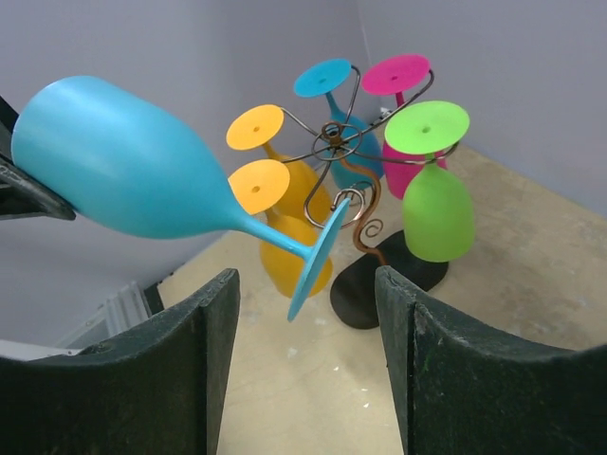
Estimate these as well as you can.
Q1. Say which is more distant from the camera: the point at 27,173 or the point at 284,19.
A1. the point at 284,19

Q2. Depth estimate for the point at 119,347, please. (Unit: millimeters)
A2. ~74 mm

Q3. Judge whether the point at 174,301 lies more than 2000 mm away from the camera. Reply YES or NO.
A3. NO

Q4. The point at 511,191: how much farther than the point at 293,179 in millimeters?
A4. ~183 mm

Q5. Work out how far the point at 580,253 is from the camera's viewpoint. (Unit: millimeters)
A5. ~557 mm

